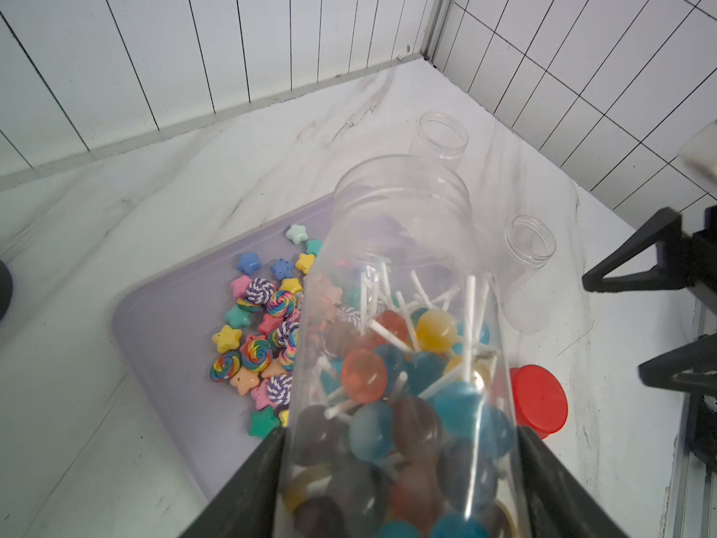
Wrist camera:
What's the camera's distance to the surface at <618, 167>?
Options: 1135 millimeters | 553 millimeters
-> 553 millimeters
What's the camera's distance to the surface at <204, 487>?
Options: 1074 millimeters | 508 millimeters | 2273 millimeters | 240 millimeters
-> 240 millimeters
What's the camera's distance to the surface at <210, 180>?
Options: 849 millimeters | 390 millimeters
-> 390 millimeters
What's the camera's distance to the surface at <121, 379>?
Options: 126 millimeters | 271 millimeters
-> 271 millimeters
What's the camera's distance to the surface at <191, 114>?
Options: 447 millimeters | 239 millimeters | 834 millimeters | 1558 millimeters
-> 447 millimeters
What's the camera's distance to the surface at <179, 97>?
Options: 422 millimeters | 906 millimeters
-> 422 millimeters
